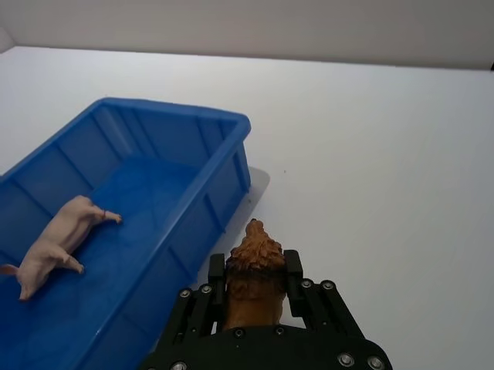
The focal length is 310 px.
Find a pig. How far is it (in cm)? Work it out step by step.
Location: (71, 225)
Edges: (44, 230), (83, 271)
Apparent size = sqrt((83 - 44)**2 + (271 - 230)**2) = 57 px
Physical size ~ 4.7 cm
Depth = focal length * physical size / apparent size = 310 * 4.7 / 57 = 25.6 cm
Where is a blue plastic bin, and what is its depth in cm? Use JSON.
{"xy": [164, 165], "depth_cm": 32.9}
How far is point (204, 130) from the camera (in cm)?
26.9
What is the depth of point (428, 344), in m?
0.181
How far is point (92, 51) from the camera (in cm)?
61.7
